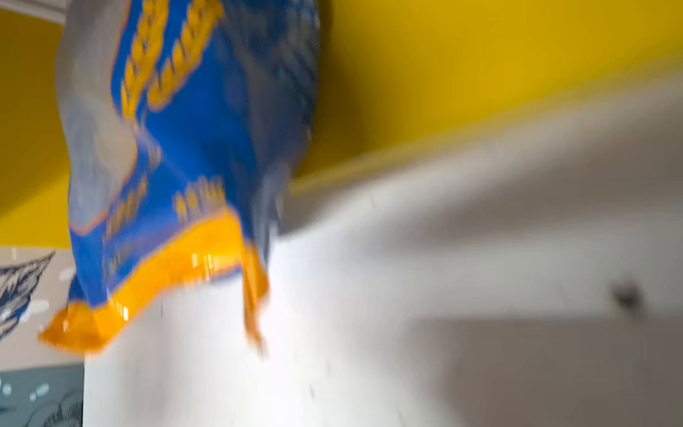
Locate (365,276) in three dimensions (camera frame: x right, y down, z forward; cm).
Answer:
(0.6, 1.8, 13.3)

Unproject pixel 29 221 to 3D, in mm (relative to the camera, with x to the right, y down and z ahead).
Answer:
(-271, 6, 318)

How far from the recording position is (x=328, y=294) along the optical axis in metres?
0.144

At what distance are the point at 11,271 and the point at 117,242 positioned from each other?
485mm

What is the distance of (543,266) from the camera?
0.098 meters

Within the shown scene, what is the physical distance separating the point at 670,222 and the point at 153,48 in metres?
0.109

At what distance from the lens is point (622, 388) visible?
8.8 cm

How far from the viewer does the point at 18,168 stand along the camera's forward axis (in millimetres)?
315

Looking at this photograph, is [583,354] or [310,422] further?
[310,422]

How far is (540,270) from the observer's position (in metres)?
0.098

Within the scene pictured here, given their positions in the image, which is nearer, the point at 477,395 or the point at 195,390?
the point at 477,395

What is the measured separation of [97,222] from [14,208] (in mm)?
247

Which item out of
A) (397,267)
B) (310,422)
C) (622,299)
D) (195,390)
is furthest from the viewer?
(195,390)

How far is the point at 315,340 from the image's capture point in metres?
0.148

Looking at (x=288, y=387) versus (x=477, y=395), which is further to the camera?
(x=288, y=387)

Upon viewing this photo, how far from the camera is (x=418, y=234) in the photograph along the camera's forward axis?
0.120 metres

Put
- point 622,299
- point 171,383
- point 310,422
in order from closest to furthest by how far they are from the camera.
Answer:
point 622,299 → point 310,422 → point 171,383

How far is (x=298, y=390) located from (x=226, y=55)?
0.110 m

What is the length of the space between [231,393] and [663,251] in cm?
16.1

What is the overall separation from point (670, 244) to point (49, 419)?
2.050ft

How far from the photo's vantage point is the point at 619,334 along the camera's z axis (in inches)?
3.49

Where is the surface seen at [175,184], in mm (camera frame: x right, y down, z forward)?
(-41, -7, 99)

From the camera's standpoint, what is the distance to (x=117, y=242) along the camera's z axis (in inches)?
5.23
